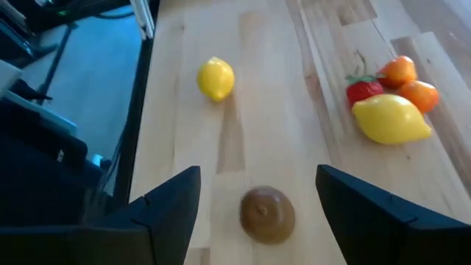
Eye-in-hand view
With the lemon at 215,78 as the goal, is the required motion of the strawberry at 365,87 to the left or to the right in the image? Left
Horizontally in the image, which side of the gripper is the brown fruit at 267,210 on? Right
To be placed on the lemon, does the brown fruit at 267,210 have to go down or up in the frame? Up
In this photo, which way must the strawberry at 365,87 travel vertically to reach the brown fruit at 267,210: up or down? Down
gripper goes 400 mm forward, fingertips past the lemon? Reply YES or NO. YES
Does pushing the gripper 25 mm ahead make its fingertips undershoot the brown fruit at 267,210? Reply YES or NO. YES
